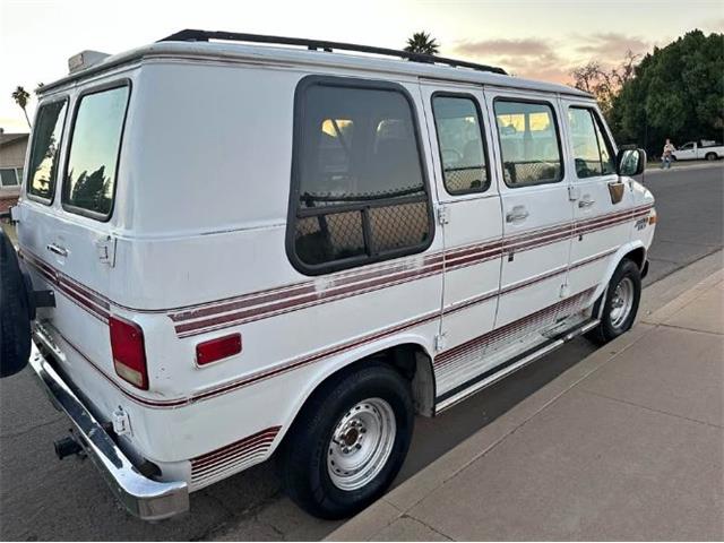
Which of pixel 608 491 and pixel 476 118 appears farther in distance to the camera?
pixel 476 118

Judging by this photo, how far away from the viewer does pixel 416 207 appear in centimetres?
288

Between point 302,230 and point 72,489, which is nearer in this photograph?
point 302,230

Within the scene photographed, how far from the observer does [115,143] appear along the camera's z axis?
2.26m

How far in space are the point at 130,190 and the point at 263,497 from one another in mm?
1911

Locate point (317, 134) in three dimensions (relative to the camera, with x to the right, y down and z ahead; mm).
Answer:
(-203, -624, 2469)

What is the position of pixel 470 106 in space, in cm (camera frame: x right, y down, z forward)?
(64, -98, 323)

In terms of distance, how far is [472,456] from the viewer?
3.06 m

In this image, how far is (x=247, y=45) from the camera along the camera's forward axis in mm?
2293

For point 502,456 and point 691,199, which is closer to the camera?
point 502,456

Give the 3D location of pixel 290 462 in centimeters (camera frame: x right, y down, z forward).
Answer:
(-34, 90, 256)

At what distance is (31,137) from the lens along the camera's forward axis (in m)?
3.59

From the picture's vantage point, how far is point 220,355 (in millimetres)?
2164

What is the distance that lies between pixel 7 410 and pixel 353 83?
3.56 meters

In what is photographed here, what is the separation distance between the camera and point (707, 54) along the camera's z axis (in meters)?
42.0

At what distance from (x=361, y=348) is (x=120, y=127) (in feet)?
4.76

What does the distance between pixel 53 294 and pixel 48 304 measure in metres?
0.11

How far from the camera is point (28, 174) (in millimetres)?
3551

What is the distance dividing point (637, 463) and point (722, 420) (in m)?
0.85

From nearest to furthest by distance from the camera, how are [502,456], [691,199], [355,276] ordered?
[355,276] → [502,456] → [691,199]

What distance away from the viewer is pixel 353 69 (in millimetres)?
2576

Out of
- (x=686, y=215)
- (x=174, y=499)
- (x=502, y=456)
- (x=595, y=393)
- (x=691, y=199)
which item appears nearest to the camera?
(x=174, y=499)

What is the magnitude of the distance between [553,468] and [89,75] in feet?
10.2
